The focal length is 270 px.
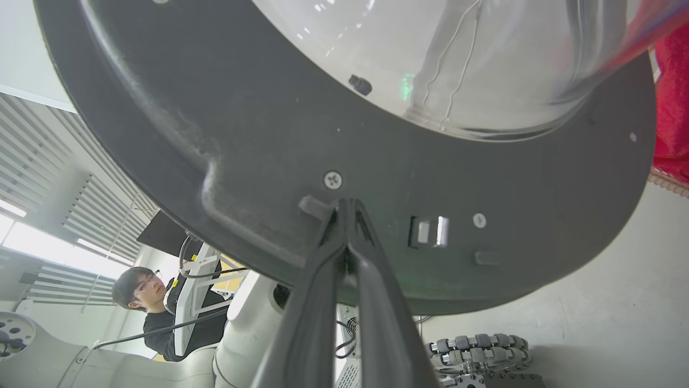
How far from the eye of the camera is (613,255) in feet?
1.410
